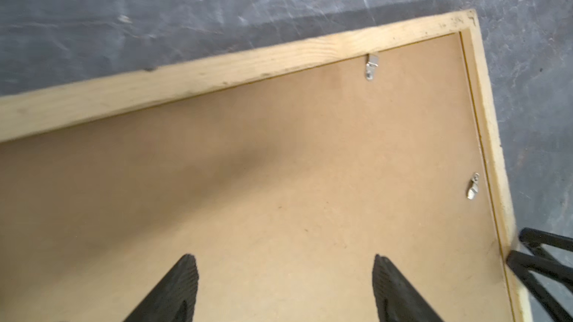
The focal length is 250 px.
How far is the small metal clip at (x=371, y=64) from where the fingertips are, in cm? Looks like 13.2 centimetres.
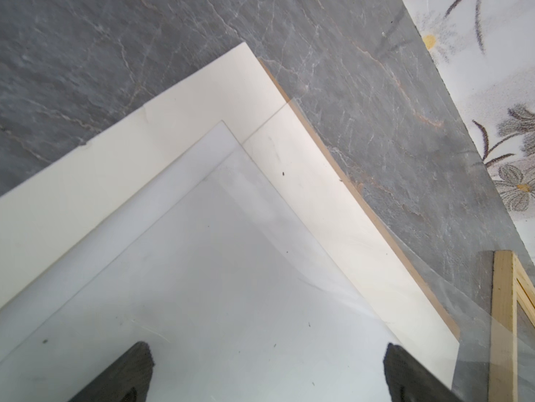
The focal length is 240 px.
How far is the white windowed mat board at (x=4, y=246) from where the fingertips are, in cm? Looks like 9.9 centimetres.
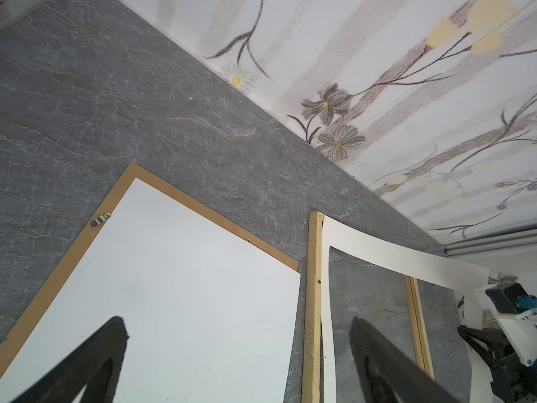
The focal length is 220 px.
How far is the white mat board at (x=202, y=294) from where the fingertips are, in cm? Looks like 21.2 centimetres.
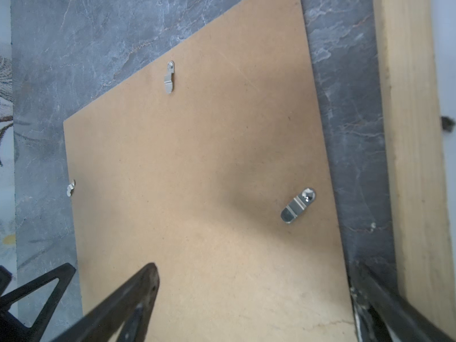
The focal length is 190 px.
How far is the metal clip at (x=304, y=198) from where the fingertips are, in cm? Looks like 4.4 centimetres.
